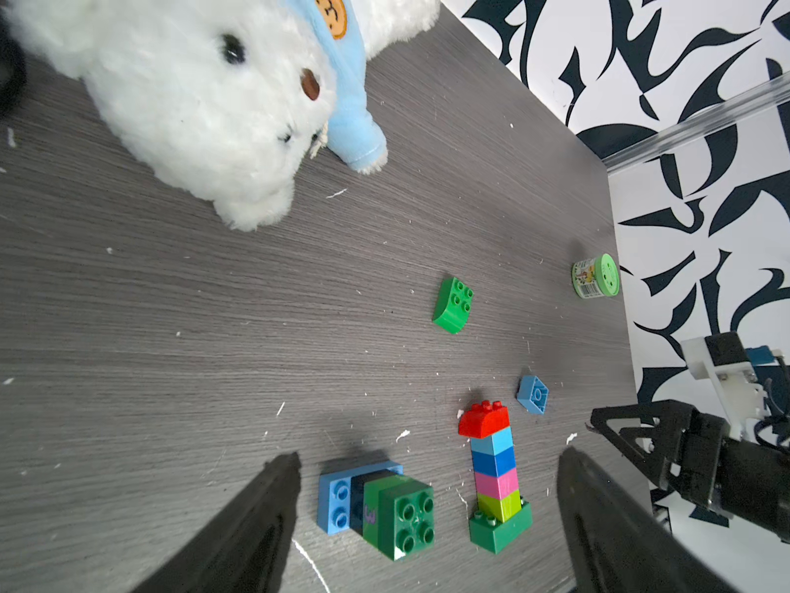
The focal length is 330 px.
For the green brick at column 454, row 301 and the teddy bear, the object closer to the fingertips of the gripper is the teddy bear.
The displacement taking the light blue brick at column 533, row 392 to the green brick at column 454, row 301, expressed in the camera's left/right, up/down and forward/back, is 4 inches left, 4 inches up and 2 inches back.
